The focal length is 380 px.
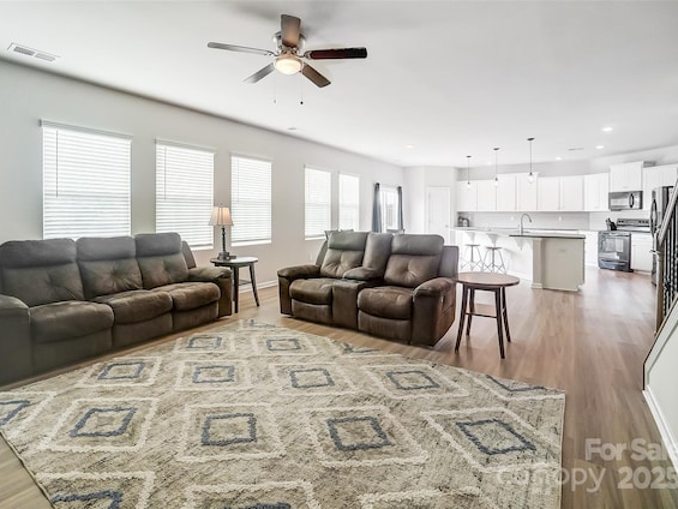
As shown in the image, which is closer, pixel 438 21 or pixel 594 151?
pixel 438 21

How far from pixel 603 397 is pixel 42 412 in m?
3.72

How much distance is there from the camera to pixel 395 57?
3.60 m

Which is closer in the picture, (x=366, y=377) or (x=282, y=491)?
(x=282, y=491)

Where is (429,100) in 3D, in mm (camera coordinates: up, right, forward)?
(1953, 1134, 4882)

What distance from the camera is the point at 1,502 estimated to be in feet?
5.33

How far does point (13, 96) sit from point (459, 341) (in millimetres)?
4863

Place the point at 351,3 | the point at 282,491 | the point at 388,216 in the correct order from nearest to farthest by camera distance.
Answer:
the point at 282,491 < the point at 351,3 < the point at 388,216

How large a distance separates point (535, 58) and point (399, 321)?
2.79 m

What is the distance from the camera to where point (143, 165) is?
185 inches

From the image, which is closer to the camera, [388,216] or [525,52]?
[525,52]

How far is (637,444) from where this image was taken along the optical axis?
2.16 meters

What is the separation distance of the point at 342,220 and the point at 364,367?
581 cm

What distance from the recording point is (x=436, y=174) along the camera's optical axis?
11.1 metres

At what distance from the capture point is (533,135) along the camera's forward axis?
686 centimetres

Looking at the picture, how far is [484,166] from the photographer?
36.3ft

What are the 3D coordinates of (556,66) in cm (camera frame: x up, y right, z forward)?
(184, 213, 383)

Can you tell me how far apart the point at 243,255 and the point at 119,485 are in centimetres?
448

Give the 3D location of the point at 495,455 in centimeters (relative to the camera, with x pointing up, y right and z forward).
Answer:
(-105, 81, 202)

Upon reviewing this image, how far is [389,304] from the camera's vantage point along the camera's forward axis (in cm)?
379

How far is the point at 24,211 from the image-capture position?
3.71m

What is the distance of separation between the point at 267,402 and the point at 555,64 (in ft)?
13.2

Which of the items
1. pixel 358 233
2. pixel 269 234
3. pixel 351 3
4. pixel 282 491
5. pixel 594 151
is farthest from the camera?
pixel 594 151
